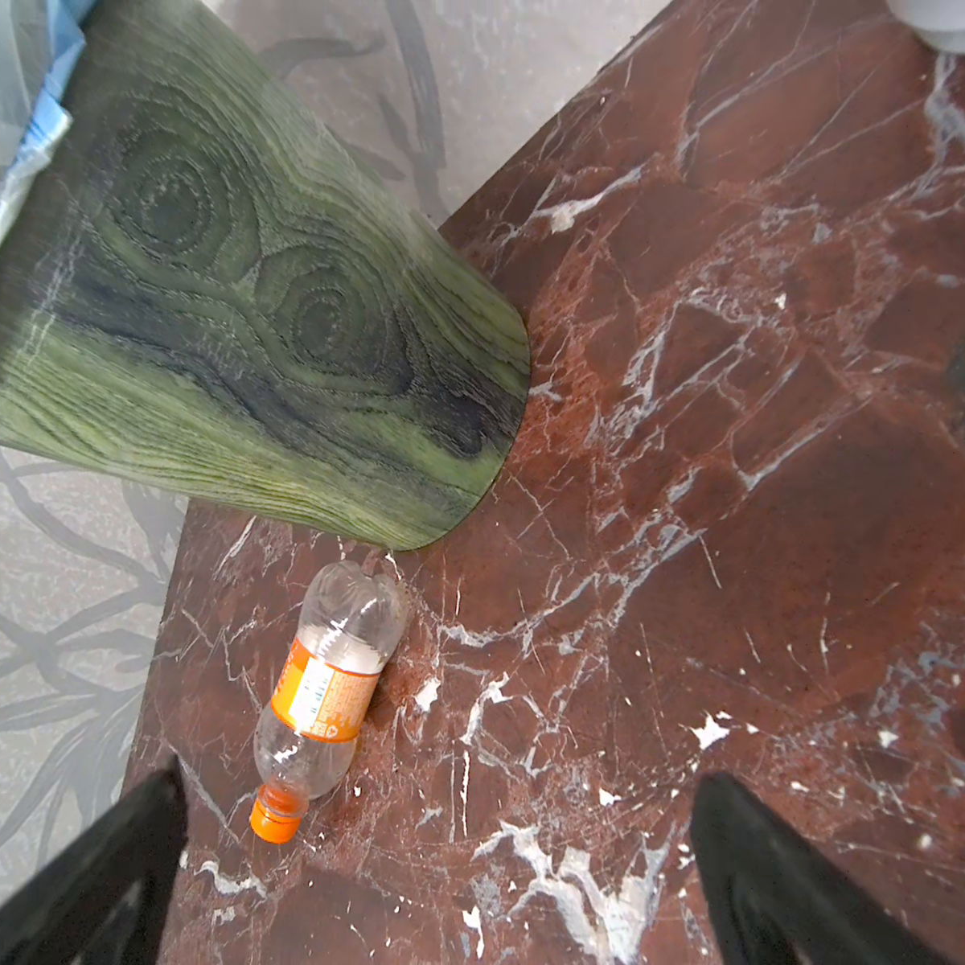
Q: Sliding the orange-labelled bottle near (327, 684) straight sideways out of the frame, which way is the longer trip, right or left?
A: right
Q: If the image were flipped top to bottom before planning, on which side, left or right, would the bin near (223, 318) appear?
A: left
